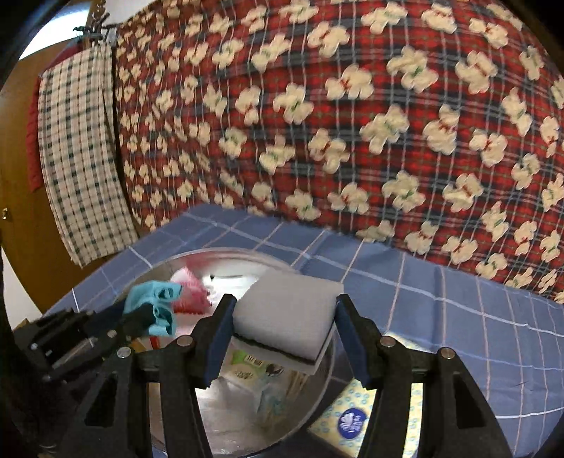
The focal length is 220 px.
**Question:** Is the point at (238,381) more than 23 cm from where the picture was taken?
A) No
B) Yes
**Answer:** A) No

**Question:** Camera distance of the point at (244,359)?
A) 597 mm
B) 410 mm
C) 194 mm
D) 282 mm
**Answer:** C) 194 mm

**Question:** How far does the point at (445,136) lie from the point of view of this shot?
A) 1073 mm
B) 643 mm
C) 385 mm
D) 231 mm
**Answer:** D) 231 mm

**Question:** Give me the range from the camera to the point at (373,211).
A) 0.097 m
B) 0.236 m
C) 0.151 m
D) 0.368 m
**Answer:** D) 0.368 m

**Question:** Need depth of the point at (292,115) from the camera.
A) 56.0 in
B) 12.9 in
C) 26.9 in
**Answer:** B) 12.9 in

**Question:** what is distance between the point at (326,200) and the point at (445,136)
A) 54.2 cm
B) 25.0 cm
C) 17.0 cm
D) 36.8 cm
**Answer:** B) 25.0 cm

